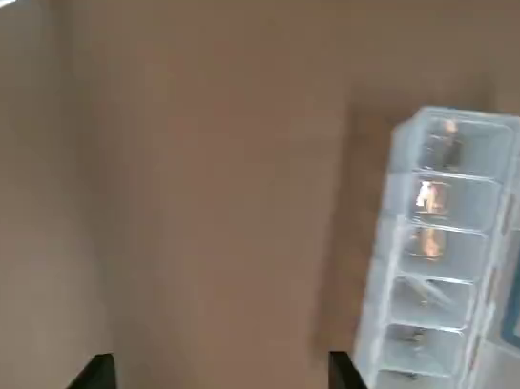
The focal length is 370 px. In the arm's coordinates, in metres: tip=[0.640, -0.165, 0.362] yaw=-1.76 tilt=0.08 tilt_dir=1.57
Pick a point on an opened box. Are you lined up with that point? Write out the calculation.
Opened box: at (444, 254)
Going straight down, the gripper lands at: (259, 231)
Offset right in the picture ≈ 0.227 m
Offset up in the picture ≈ -0.021 m
Picture right, in the arm's axes = (cos(yaw), sin(yaw)) = (cos(-1.76), sin(-1.76)) = (-0.188, -0.982)
Picture up, in the arm's axes = (-sin(yaw), cos(yaw)) = (0.982, -0.188)
Move = offset right × picture right + offset up × picture up = 0.227 × (-0.188, -0.982) + (-0.021) × (0.982, -0.188) = (-0.063, -0.219) m
New position = tip + move = (0.640, -0.165) + (-0.063, -0.219) = (0.577, -0.384) m
Distance to move = √((-0.063)² + (-0.219)²) = 0.228 m
Lined up (within 0.02 m)? 0.228 ≥ 0.02, so no
